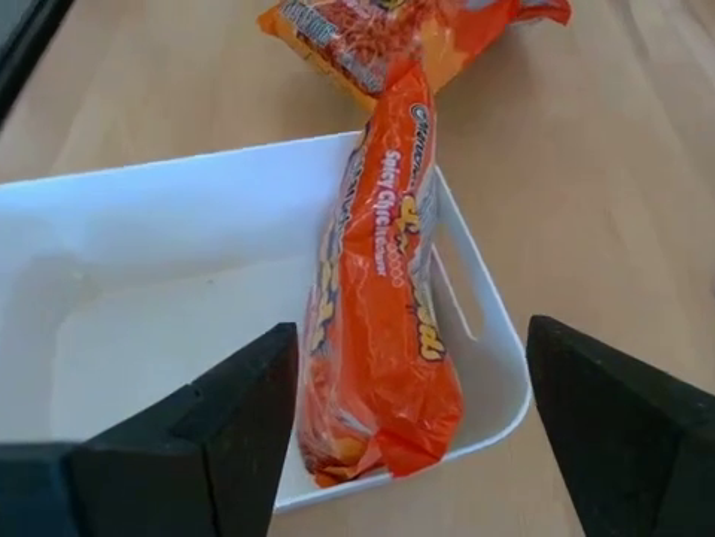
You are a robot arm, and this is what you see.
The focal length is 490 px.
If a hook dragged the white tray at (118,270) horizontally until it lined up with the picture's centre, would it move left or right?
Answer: Right
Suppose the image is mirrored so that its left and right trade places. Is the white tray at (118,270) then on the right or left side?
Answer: Right
